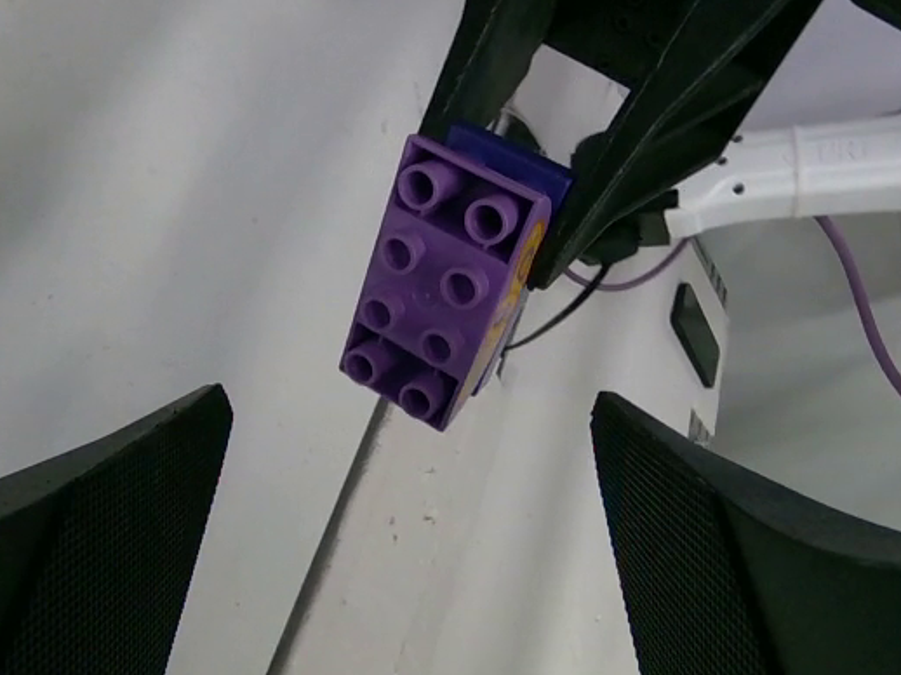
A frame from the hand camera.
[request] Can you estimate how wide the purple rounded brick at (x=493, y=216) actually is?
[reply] 1.0 centimeters
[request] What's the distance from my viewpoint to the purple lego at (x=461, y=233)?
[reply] 13.8 centimeters
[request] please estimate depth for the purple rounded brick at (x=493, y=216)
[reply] 13.8 centimeters
